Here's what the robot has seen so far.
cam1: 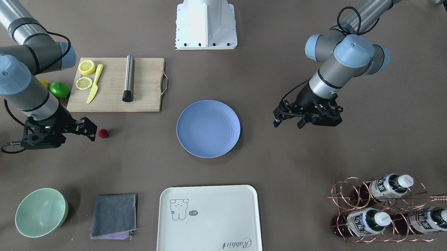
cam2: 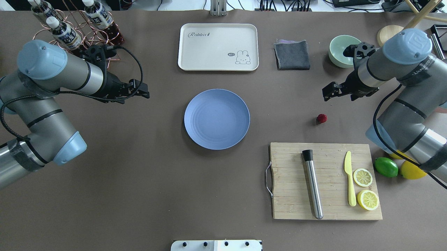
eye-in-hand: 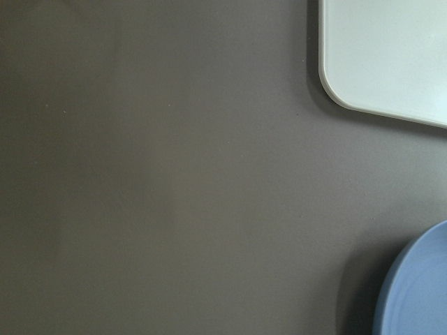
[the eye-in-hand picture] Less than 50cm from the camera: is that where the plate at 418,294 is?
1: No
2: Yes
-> 2: Yes
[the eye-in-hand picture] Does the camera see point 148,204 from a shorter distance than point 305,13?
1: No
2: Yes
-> 2: Yes
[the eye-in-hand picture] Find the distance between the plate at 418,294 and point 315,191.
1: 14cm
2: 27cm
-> 1: 14cm
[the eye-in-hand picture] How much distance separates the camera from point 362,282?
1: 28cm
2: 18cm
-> 1: 28cm
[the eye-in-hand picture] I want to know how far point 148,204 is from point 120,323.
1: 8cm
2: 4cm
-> 1: 8cm
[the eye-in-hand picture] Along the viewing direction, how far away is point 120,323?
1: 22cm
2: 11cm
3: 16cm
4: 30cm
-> 1: 22cm
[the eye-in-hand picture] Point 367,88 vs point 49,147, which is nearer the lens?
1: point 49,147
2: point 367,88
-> 1: point 49,147
